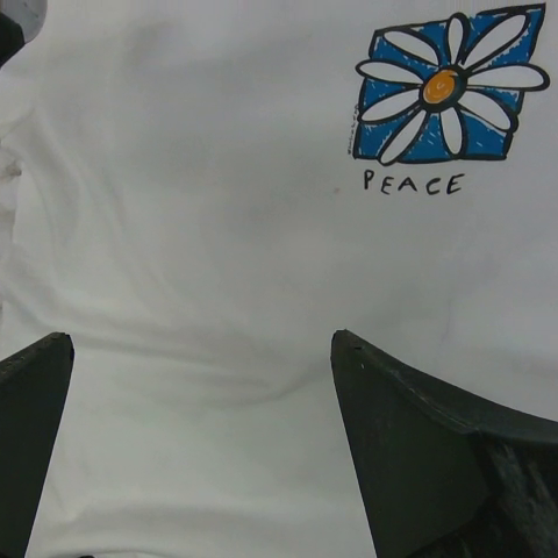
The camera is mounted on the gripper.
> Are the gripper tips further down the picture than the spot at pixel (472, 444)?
No.
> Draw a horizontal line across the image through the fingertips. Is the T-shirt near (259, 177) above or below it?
The T-shirt near (259, 177) appears above the fingertips in the image.
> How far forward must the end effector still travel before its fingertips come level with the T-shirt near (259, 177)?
Around 14.5 centimetres to go.
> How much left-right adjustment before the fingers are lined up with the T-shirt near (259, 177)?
Estimate: 3.2 centimetres to the right.
